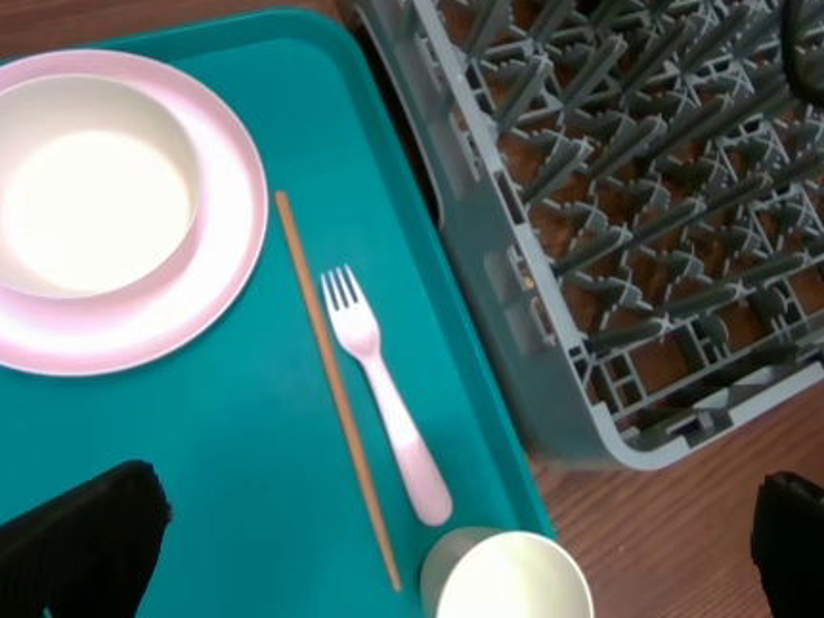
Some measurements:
To tow the fork seen at [354, 324] over to the cup seen at [499, 573], which way should the robot drag it, left or right?
Right.

If only the left half of the picture were kept, would the white bowl seen at [69, 171] be cropped out?
No.

Wiping the photo from its right edge toward its left edge, which gets reached sooner, the fork seen at [354, 324] or the cup seen at [499, 573]?
The cup.

